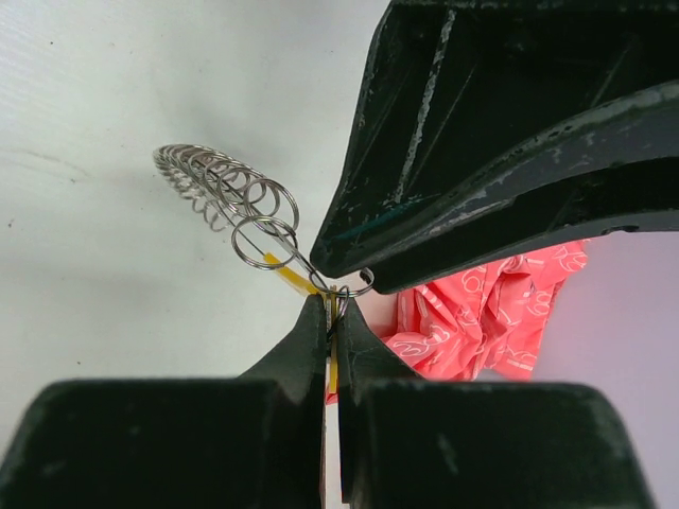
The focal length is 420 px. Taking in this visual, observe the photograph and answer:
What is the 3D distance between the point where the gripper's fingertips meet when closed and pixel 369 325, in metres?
0.330

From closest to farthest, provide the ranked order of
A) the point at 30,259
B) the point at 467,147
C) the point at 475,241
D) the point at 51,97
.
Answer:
1. the point at 467,147
2. the point at 475,241
3. the point at 51,97
4. the point at 30,259

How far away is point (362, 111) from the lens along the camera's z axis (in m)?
0.120

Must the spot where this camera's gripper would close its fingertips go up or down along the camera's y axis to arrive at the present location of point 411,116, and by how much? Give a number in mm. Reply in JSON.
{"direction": "up", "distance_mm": 56}

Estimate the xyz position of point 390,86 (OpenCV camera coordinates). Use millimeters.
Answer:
(15, -49, 119)

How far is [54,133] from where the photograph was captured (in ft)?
0.741

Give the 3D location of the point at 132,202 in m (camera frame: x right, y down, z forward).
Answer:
(-0.133, -0.035, 0.264)

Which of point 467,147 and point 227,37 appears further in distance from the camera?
point 227,37

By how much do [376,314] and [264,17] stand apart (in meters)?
0.314

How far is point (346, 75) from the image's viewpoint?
32.7cm

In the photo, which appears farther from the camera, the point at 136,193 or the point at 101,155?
the point at 136,193

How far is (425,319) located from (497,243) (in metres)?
0.321

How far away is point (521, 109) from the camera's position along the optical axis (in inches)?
3.71

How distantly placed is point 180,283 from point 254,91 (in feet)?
0.486

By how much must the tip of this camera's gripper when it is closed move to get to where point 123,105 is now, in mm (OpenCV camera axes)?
(-125, -105, 92)

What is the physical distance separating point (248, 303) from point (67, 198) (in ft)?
0.519

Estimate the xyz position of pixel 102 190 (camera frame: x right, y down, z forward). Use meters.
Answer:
(-0.145, -0.040, 0.251)

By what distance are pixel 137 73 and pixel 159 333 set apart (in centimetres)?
18.1

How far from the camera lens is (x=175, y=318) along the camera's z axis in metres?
0.315

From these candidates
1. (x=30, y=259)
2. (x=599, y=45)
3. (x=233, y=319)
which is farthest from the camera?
(x=233, y=319)

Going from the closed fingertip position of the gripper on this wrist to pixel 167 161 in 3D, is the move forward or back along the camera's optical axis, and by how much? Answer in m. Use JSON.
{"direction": "forward", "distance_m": 0.111}

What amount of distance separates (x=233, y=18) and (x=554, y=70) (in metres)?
0.232

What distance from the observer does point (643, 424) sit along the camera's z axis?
549 millimetres

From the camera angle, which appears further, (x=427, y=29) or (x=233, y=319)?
(x=233, y=319)

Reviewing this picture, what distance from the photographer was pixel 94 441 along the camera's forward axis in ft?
0.102

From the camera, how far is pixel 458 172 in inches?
4.02

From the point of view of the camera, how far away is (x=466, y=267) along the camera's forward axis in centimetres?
13.1
